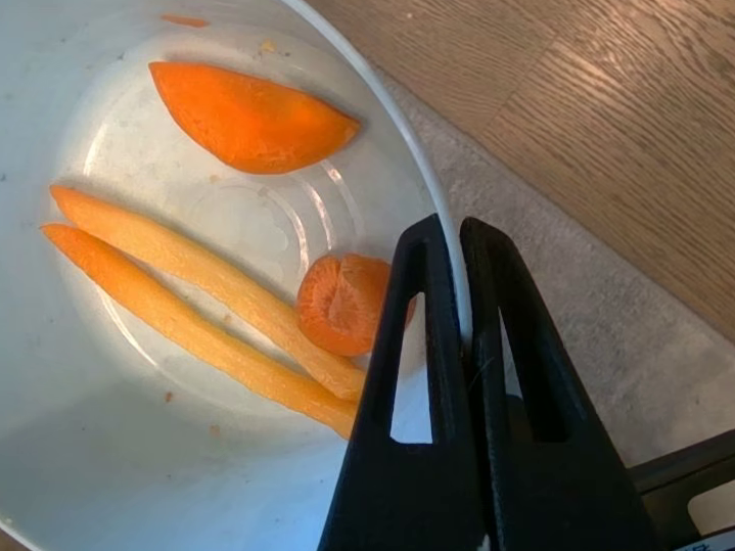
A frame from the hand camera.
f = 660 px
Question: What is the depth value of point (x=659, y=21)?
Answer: 664 mm

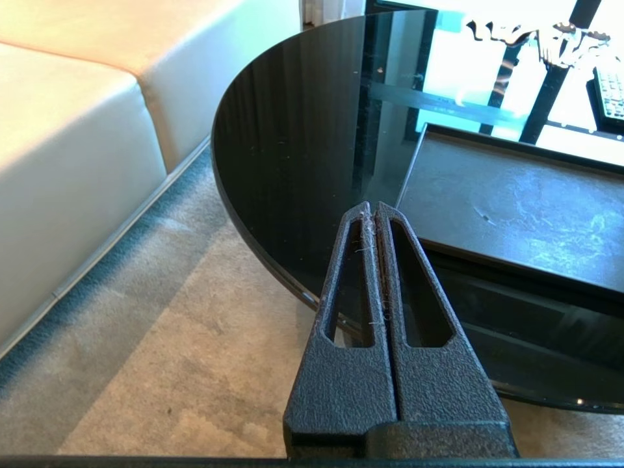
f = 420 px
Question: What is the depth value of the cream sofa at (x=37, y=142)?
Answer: 690 mm

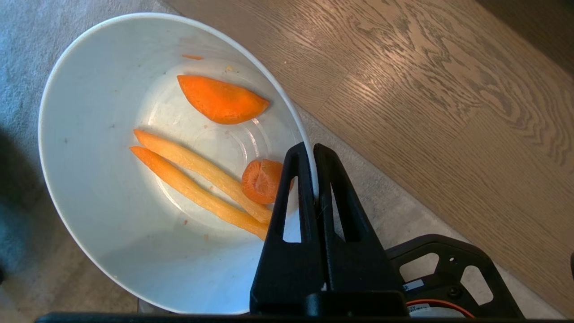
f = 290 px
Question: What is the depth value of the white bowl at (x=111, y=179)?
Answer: 149 mm

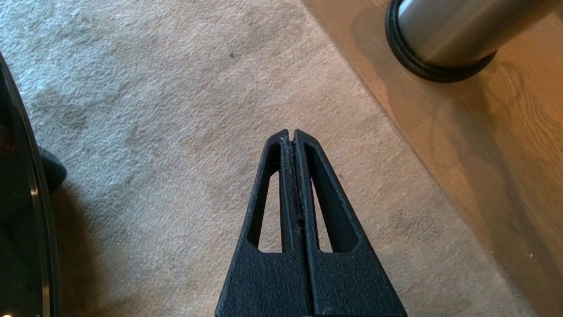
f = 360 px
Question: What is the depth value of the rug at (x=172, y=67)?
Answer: 709 mm

